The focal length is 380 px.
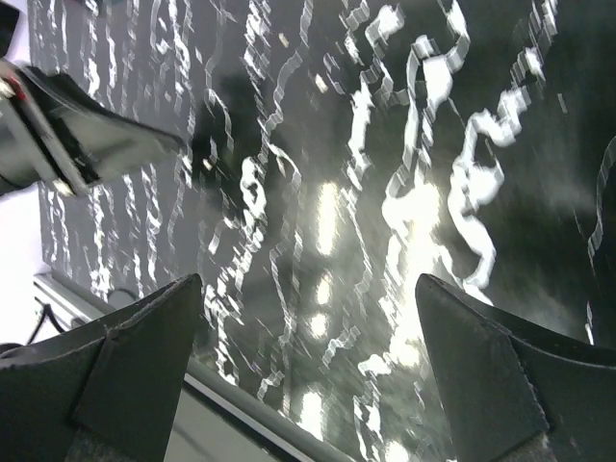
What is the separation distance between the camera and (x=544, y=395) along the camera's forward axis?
0.069 metres

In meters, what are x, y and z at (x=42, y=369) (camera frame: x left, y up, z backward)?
(0.046, -0.023, -0.063)

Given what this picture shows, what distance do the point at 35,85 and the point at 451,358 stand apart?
0.330 m

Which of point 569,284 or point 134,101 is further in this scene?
point 134,101

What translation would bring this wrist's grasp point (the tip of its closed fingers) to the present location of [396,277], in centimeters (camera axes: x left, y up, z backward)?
(-5.3, -0.6, -7.9)

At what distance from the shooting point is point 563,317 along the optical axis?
175 millimetres

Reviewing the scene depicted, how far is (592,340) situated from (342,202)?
0.493ft

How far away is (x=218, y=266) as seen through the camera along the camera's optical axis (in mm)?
340

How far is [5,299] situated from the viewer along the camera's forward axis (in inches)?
26.74

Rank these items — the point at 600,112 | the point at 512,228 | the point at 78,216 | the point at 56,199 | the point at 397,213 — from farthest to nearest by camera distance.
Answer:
the point at 56,199 → the point at 78,216 → the point at 397,213 → the point at 512,228 → the point at 600,112

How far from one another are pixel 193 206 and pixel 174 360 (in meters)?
0.251

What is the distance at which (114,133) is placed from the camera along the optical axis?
0.981ft

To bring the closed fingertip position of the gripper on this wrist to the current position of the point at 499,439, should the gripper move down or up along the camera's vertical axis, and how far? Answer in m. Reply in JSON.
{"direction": "down", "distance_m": 0.028}

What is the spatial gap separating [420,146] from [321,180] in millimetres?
72

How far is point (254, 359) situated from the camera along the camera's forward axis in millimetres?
320

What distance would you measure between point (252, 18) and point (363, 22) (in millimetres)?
102

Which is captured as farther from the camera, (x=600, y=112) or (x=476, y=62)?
(x=476, y=62)

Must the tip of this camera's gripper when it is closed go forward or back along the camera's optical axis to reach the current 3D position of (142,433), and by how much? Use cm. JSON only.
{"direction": "back", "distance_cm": 5.0}

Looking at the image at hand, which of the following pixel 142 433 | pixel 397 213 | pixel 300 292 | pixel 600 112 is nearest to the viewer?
pixel 142 433

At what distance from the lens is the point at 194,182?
35.0 centimetres

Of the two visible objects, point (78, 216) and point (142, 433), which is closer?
point (142, 433)

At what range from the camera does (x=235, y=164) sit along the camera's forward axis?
31.1 cm

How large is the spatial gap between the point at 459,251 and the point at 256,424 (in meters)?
0.239

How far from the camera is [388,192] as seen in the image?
0.226 meters

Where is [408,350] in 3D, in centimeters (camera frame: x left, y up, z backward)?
(-5.9, -7.0, -22.8)

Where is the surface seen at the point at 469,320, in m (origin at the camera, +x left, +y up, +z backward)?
(-0.042, -0.023, -0.101)

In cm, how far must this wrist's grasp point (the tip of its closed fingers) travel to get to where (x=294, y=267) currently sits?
13.2
